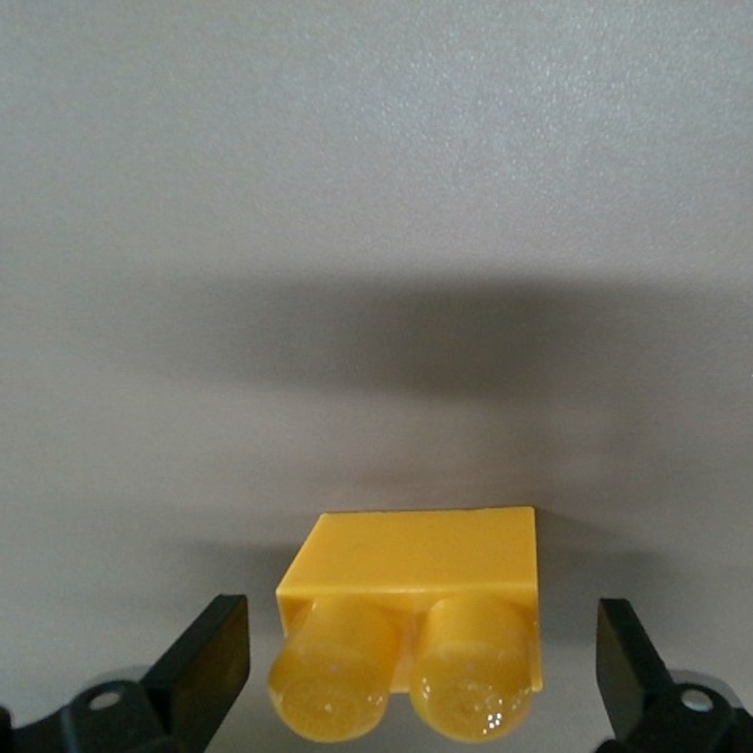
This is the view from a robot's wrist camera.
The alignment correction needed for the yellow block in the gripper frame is 0.4cm to the left and 1.4cm up.
